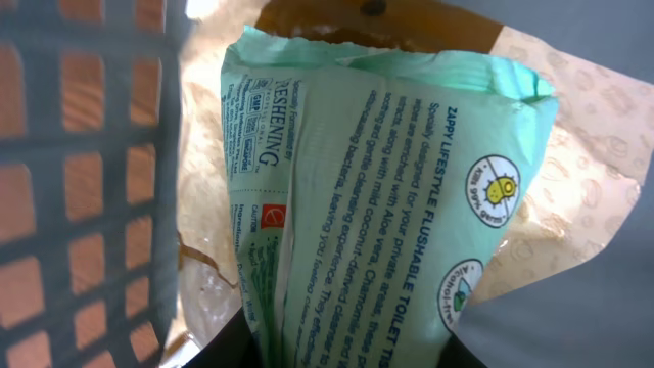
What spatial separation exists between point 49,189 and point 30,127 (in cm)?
2.3

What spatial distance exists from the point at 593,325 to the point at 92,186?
201mm

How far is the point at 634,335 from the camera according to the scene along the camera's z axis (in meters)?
0.12

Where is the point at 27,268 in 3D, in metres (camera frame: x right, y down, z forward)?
(-0.108, 0.030, 0.118)

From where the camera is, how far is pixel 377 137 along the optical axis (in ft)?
0.21

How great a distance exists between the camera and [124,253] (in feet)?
0.50

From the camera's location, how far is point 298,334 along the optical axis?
0.06 m

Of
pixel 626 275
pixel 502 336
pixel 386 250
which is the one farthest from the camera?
pixel 502 336

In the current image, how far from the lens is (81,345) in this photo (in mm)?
151

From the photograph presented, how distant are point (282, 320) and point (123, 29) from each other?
0.373 feet

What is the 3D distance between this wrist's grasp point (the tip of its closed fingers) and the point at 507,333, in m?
0.09

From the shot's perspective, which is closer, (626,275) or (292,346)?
(292,346)

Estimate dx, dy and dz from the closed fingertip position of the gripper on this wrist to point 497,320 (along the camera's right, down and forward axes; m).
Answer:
(0.073, 0.024, 0.045)

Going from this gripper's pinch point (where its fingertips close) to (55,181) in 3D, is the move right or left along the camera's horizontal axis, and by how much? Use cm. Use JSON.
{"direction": "left", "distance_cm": 9.5}

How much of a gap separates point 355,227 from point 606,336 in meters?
0.13

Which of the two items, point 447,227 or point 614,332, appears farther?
point 614,332

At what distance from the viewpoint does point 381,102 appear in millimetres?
65

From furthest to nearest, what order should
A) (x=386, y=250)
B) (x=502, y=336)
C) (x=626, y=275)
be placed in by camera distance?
(x=502, y=336) > (x=626, y=275) > (x=386, y=250)

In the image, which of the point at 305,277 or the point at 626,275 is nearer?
the point at 305,277

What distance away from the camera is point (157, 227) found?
6.26 inches

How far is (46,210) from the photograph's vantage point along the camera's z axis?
116 millimetres

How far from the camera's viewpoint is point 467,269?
61 mm

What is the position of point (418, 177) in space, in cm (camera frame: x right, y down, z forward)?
(1.7, -0.1, 6.2)

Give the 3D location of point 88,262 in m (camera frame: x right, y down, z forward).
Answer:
(-0.101, 0.032, 0.138)

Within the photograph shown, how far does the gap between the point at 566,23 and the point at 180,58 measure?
0.455 feet

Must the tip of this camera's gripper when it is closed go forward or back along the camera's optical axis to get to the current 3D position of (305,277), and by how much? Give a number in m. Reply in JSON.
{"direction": "back", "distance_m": 0.033}
